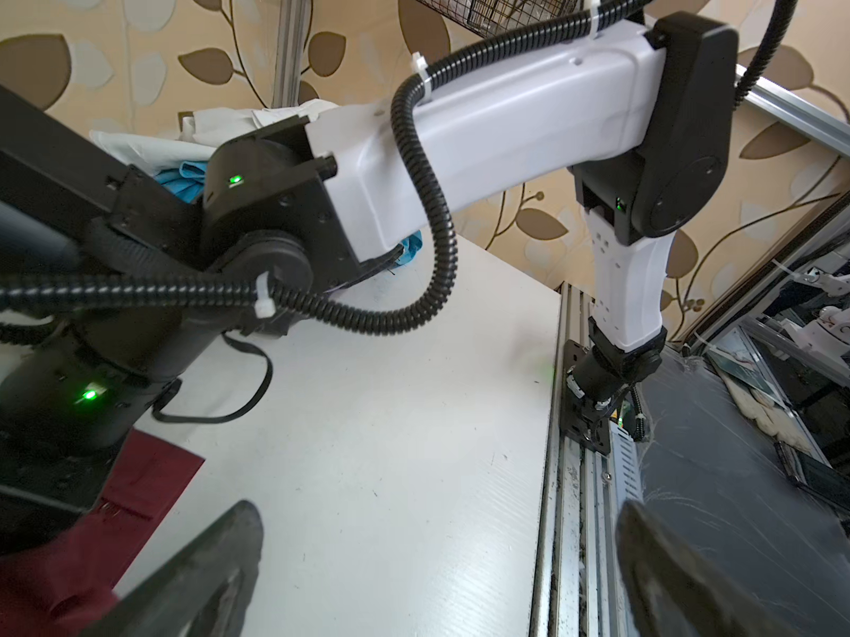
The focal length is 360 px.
- Sideways, where's the cloth located at (x=43, y=591) compared to the fingertips?
A: right by 22 cm
B: left by 22 cm
- B
- In the tool frame, what's the up-or-down component of the offset to the cloth located at (x=43, y=591) from the tool axis?
A: down by 13 cm
B: up by 13 cm
- A
- How deep is the cloth located at (x=43, y=591) relative to the fingertips, in the gripper's pointing direction?
A: 4 cm
B: 8 cm
C: 13 cm
D: 5 cm
- D
